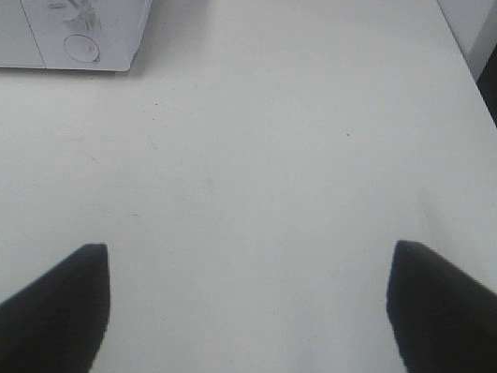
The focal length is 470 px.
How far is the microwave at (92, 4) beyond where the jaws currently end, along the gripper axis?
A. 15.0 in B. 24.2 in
A. 15.0 in

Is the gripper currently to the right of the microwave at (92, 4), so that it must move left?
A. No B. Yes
B. Yes

